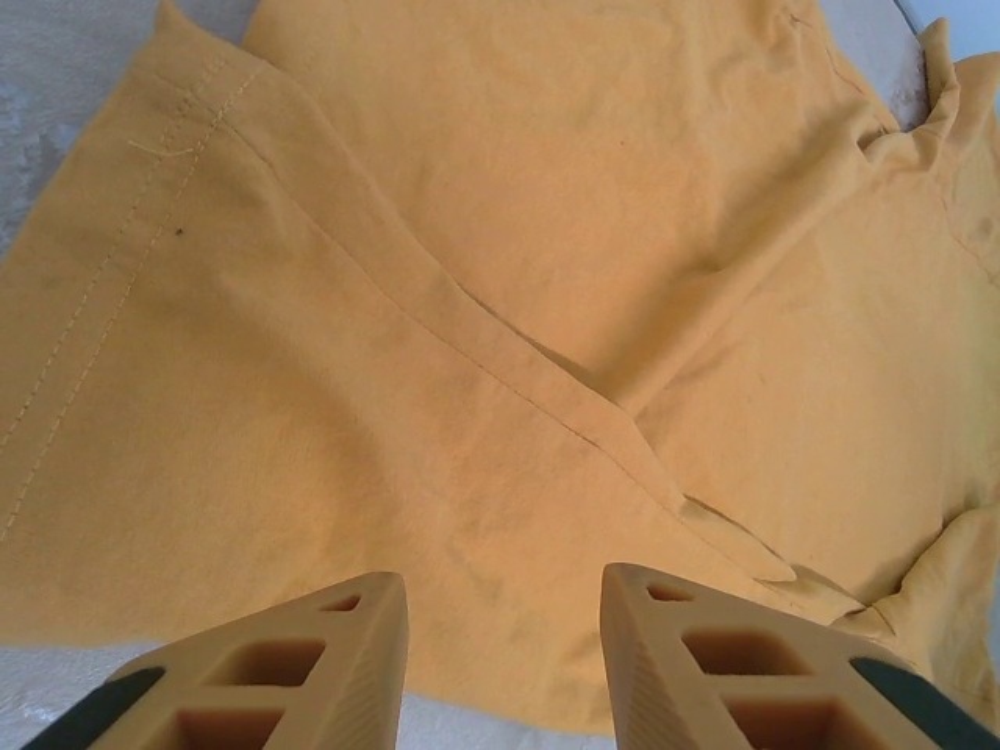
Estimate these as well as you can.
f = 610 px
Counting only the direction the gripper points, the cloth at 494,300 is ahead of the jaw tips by 12.2 centimetres.
